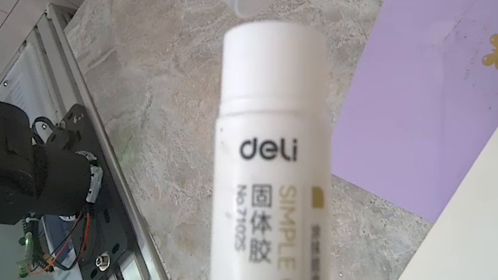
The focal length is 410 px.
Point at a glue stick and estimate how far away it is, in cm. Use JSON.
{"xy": [273, 184], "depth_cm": 7.6}
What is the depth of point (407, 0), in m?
0.305
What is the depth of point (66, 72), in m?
0.552
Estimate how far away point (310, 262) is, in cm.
7.6
